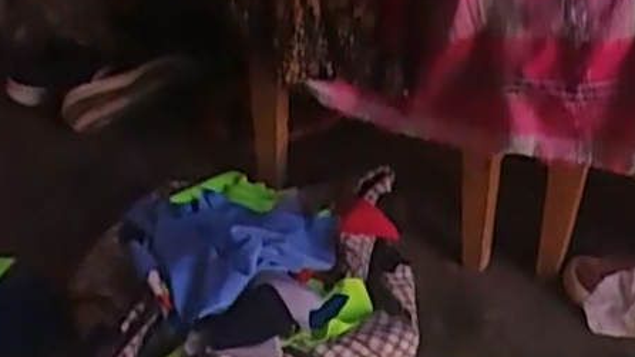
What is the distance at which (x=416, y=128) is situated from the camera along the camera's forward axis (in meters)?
1.09

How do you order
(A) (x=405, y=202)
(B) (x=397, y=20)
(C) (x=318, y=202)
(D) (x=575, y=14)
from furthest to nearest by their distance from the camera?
1. (A) (x=405, y=202)
2. (C) (x=318, y=202)
3. (B) (x=397, y=20)
4. (D) (x=575, y=14)

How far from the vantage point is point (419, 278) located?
3.808 ft

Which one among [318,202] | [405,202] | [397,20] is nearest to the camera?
[397,20]

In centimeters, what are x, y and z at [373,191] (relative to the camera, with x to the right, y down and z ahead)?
(7.6, 1.7, 118.0)

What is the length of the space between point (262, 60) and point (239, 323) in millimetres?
407

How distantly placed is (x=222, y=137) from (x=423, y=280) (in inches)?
19.35

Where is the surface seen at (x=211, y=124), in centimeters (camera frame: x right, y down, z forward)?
(-17.3, -9.0, 149.6)

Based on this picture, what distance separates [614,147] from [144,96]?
0.86 meters

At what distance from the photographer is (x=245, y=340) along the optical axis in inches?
40.76

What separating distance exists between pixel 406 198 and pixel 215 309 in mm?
446

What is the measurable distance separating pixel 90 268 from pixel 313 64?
1.333ft

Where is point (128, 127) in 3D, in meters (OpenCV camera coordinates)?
(-0.308, -0.084, 1.500)

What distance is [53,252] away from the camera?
1.46 m

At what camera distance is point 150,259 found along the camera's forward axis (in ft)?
3.75

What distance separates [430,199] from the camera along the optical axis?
1.37m

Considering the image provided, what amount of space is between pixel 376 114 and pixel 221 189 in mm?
279

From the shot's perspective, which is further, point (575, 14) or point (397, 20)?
point (397, 20)

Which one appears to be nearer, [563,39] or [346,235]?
[563,39]

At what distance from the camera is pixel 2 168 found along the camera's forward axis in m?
1.61

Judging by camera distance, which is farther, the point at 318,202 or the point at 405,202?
the point at 405,202

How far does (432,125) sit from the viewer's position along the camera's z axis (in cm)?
106.8

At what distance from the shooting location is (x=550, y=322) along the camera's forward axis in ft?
3.69
